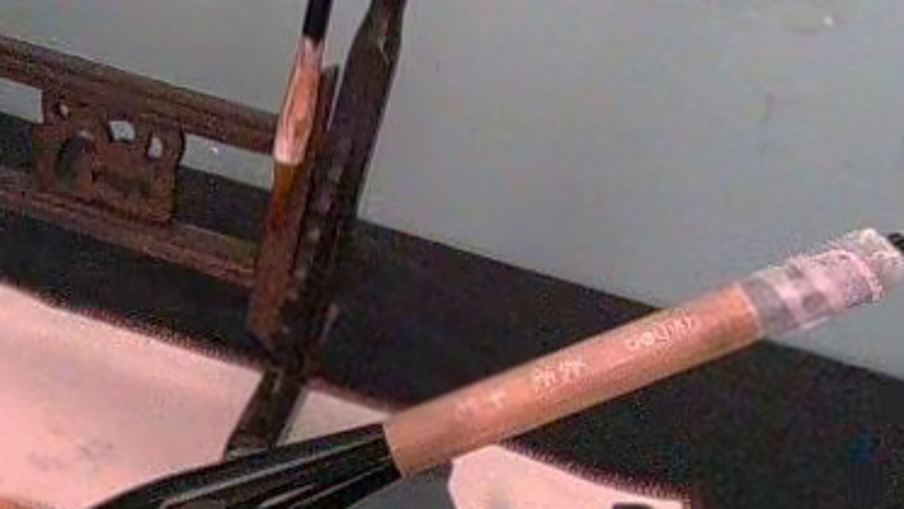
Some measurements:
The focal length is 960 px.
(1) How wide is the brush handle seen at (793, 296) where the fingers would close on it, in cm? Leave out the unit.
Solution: 1.3
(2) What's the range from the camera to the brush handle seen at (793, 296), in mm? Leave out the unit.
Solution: 196
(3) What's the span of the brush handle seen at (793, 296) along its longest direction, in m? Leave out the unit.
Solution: 0.113
